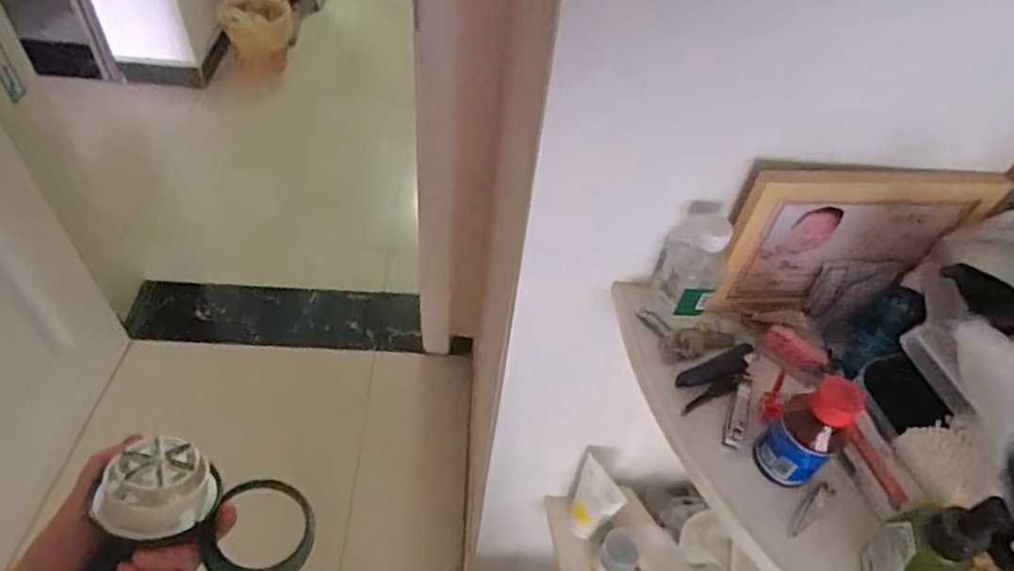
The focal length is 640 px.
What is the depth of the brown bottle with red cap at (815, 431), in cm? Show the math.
Endpoints: (843, 377), (769, 481)
Physical size ≈ 8.8 cm
Size in pixels = √((843 - 769)² + (481 - 377)²) = 128 px
Depth = focal length · physical size / size in pixels = 640 · 8.8 / 128 = 44.0 cm
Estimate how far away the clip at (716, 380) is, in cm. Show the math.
Endpoints: (674, 386), (753, 348)
Physical size ≈ 7.2 cm
Size in pixels = √((753 - 674)² + (386 - 348)²) = 88 px
Depth = focal length · physical size / size in pixels = 640 · 7.2 / 88 = 52.4 cm
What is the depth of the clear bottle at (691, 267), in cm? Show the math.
Endpoints: (709, 214), (672, 319)
Physical size ≈ 9.2 cm
Size in pixels = √((709 - 672)² + (319 - 214)²) = 111 px
Depth = focal length · physical size / size in pixels = 640 · 9.2 / 111 = 53.0 cm
